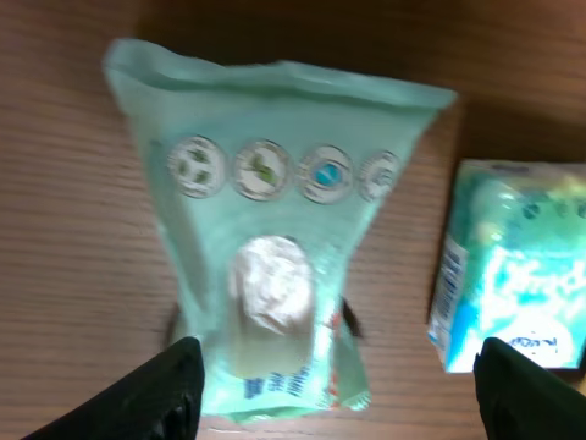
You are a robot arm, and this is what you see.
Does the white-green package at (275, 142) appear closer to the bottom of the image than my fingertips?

no

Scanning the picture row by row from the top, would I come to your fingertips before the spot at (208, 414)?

yes

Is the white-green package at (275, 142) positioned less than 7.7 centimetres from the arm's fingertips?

yes

